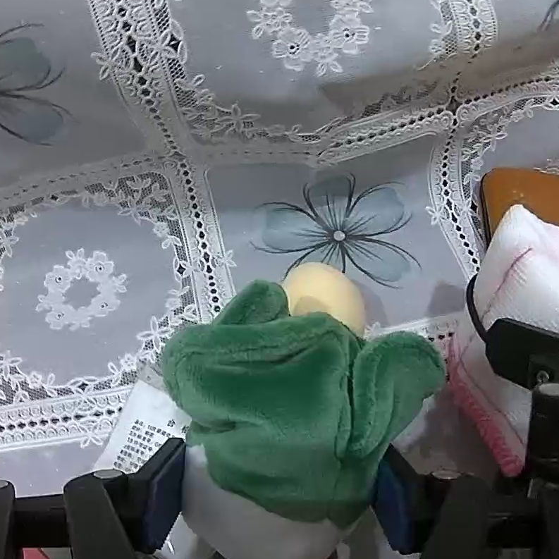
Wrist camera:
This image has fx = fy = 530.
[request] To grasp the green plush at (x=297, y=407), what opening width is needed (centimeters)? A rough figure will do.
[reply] 5
